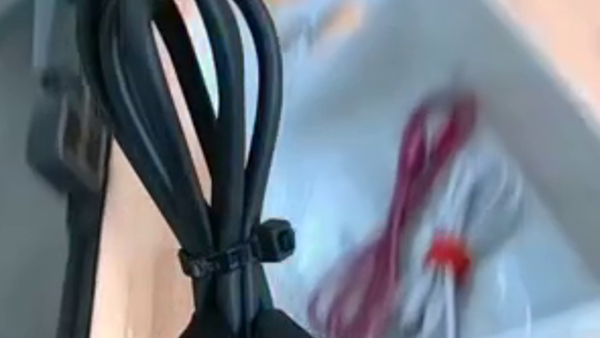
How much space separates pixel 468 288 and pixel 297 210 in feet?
0.317

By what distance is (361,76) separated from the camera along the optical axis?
0.400m

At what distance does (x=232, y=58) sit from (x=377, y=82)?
30.4cm

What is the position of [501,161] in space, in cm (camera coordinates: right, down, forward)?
(9.7, -0.3, 35.0)

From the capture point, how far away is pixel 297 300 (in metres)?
0.334

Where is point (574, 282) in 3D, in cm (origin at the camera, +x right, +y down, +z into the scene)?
(11.6, 5.0, 30.7)

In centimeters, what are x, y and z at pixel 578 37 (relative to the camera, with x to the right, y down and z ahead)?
(14.3, -6.8, 38.4)

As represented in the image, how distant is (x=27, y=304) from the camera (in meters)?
1.453

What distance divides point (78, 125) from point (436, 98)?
205 millimetres

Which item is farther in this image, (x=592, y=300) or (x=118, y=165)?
(x=118, y=165)

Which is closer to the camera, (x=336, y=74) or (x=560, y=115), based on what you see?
(x=560, y=115)

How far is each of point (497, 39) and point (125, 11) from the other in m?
0.252

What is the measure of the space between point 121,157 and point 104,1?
13.12 inches

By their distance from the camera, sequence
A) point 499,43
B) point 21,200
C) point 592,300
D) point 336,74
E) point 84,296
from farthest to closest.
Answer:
point 21,200, point 336,74, point 84,296, point 499,43, point 592,300

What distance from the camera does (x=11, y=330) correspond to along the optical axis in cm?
141.9

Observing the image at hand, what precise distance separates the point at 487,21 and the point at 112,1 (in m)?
0.251

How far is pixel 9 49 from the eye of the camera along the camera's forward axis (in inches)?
80.06

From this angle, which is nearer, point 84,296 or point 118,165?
point 84,296

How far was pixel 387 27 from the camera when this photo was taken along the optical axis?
0.378 meters

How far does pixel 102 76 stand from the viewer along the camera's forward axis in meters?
0.098

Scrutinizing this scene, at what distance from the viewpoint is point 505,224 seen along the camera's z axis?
0.330 meters

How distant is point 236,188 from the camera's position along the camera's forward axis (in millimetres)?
102

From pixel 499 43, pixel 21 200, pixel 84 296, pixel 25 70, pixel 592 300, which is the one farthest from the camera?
pixel 25 70
